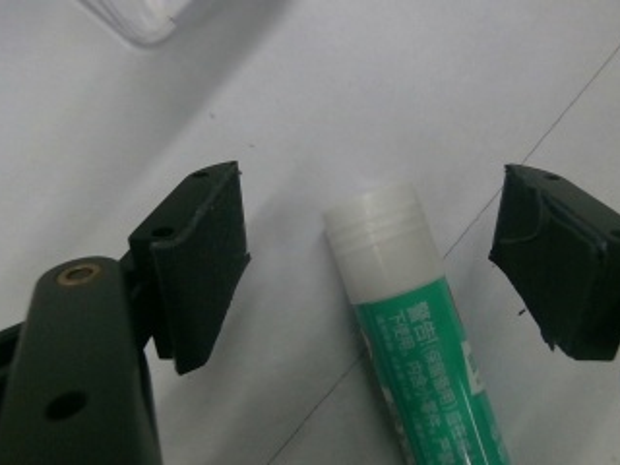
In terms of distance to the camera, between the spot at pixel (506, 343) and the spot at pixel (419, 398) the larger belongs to the spot at pixel (506, 343).
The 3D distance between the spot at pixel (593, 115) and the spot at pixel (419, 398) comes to 10 cm.
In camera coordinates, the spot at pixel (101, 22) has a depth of 13 cm.
